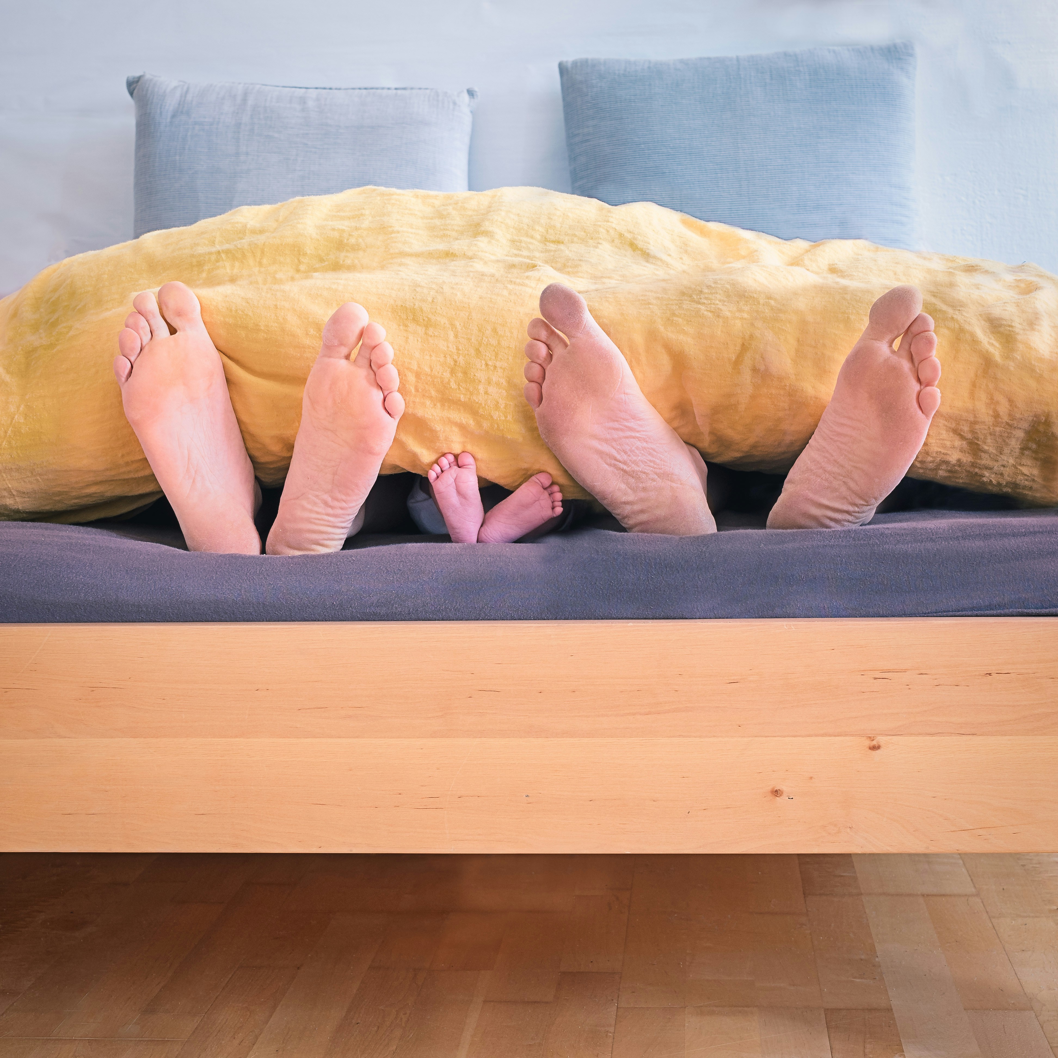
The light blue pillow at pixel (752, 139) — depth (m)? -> 2.456 m
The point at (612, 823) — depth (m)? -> 1.392 m
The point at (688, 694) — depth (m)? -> 1.379 m
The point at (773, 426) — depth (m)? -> 1.549 m
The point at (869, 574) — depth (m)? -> 1.397 m
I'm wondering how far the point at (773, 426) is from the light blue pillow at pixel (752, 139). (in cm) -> 106.5 cm
